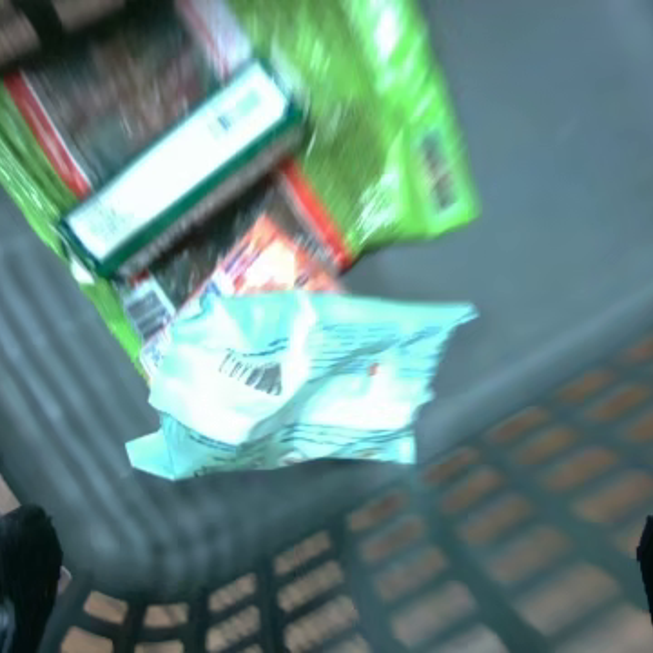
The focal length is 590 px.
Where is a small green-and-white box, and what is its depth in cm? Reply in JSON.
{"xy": [180, 164], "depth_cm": 19.9}
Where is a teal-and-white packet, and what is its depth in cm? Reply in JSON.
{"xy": [289, 380], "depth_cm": 21.1}
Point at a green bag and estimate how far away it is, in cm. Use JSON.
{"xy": [380, 126], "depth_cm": 24.3}
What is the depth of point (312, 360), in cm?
21.6
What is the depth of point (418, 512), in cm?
23.5
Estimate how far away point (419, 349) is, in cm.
23.6
